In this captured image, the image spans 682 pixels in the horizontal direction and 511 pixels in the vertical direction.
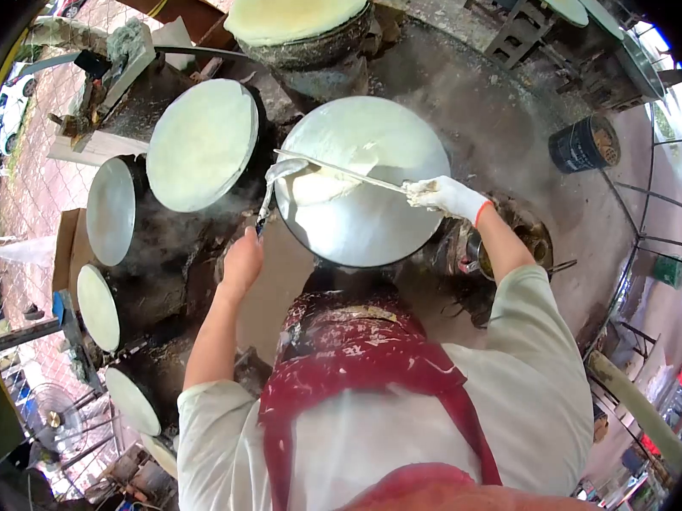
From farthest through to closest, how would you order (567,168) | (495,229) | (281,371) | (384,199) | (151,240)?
(567,168) > (151,240) > (384,199) > (495,229) > (281,371)

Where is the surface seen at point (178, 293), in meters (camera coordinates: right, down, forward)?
(-0.814, 0.182, 1.127)

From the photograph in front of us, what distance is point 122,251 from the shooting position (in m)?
0.61

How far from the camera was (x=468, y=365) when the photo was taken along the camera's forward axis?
0.26 meters

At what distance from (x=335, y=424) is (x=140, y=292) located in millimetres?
1069

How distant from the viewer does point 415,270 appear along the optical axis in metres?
1.29

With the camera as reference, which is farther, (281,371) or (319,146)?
(319,146)

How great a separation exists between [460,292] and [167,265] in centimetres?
116.4

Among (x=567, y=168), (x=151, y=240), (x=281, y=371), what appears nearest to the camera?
(x=281, y=371)

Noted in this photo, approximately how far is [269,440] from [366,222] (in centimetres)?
45.9

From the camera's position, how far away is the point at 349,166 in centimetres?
54.5

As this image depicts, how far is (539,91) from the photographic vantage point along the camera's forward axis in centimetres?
113.2

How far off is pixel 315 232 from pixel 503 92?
1590mm

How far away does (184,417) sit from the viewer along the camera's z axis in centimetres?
25.9

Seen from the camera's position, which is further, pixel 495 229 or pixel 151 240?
pixel 151 240

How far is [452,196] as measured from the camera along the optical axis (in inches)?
17.17

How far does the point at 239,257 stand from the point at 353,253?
0.835ft

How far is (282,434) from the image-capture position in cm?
20.2

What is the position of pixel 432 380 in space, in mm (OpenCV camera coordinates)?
(98, 132, 245)

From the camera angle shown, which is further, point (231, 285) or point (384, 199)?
point (384, 199)

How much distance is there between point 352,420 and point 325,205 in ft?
1.46

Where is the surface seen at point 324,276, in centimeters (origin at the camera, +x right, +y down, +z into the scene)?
(-7.9, 10.5, 129.4)

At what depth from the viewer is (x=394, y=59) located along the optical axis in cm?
121.3
